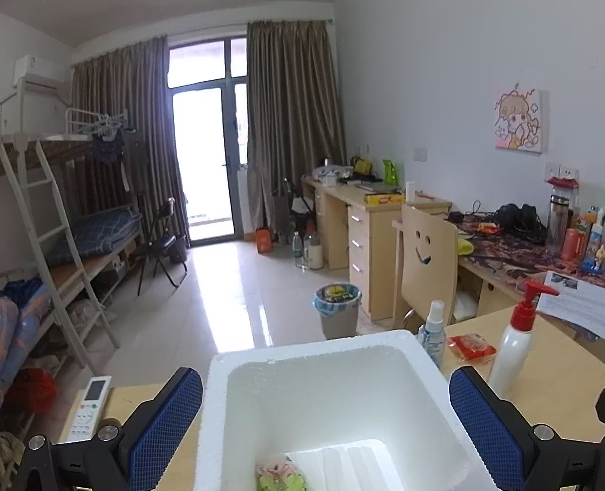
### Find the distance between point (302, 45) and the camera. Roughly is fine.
about 3.03 m

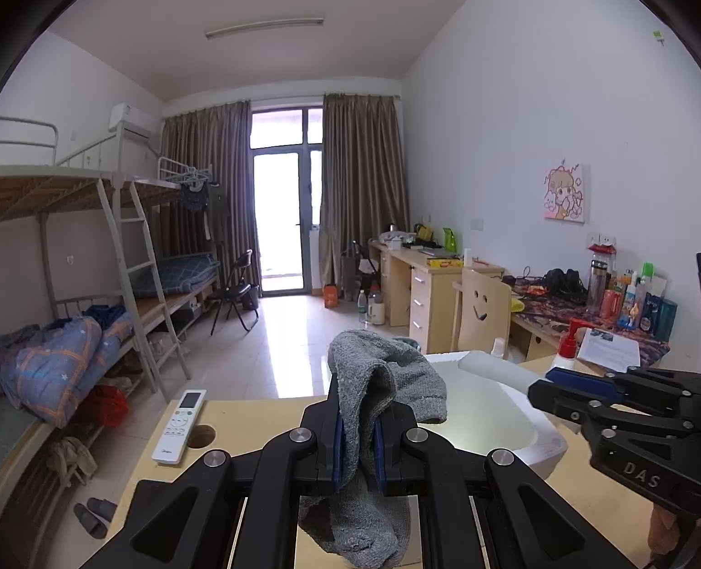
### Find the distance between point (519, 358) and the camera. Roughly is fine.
about 0.88 m

